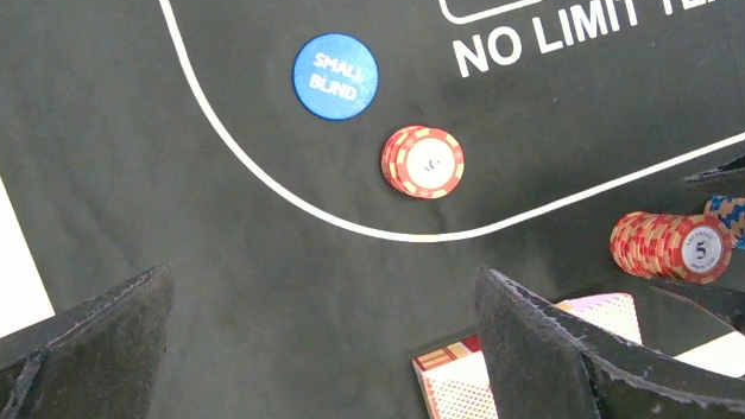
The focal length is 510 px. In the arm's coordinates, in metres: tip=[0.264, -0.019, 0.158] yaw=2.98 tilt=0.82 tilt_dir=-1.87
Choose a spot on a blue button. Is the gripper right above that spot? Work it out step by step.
Blue button: pixel (333, 65)
Where the gripper would land: (296, 230)
Offset right in the image ≈ 0.020 m
Offset up in the image ≈ 0.093 m
Image right, in the arm's axes = (cos(yaw), sin(yaw)) = (cos(2.98), sin(2.98)) = (-0.987, 0.161)
Image up, in the arm's axes = (-sin(yaw), cos(yaw)) = (-0.161, -0.987)
Move = offset right · image right + offset up · image up = 0.020 · (-0.987, 0.161) + 0.093 · (-0.161, -0.987) = (-0.035, -0.089) m
Target = tip + move = (0.264, -0.019) + (-0.035, -0.089) = (0.229, -0.108) m
Length of the move = √((-0.035)² + (-0.089)²) = 0.096 m
Lined up (within 0.02 m)? 0.096 ≥ 0.02, so no
